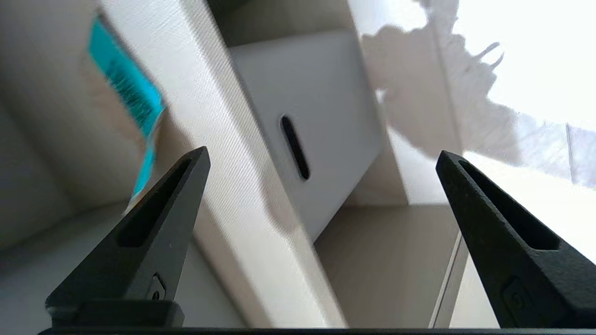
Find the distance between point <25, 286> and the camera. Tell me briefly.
Looks like 18.9 cm.
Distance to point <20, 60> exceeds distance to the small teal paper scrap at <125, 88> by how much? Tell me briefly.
Around 8.9 cm deeper.
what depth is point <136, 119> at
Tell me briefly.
23.0 cm.
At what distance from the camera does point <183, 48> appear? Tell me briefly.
Close to 18.0 cm.
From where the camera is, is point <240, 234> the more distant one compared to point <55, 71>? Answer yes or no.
no
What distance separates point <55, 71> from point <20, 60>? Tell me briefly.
Roughly 7.2 cm.
